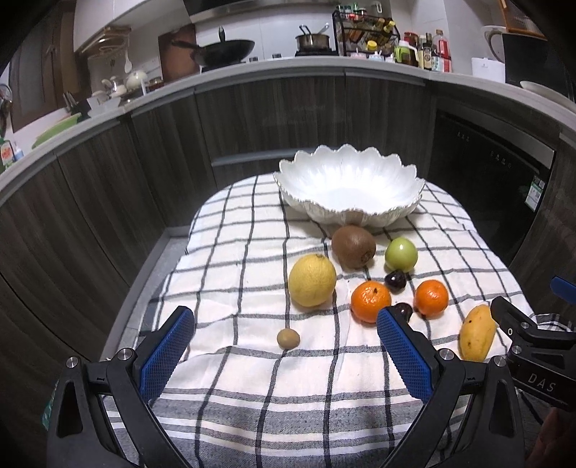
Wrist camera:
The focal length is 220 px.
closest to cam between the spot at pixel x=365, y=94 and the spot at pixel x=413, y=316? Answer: It looks like the spot at pixel x=413, y=316 is nearer.
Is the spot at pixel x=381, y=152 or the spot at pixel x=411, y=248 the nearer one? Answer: The closer one is the spot at pixel x=411, y=248.
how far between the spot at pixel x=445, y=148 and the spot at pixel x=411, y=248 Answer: Approximately 73.6 centimetres.
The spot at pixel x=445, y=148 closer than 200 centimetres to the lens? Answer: yep
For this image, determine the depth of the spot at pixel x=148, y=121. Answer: Around 73.9 centimetres.
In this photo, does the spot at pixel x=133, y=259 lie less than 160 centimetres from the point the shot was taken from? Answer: yep
